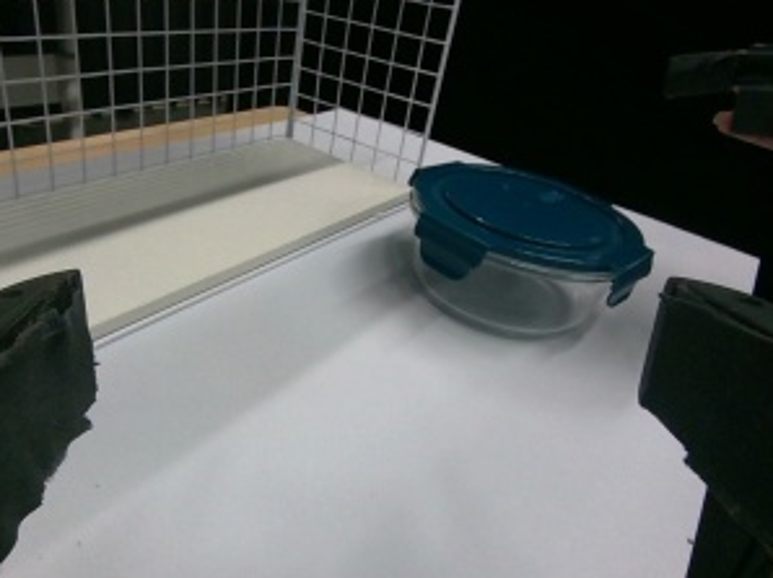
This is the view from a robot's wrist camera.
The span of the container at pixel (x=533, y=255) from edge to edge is 0.14 meters.
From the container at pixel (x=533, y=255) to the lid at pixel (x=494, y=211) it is 0.05 meters.
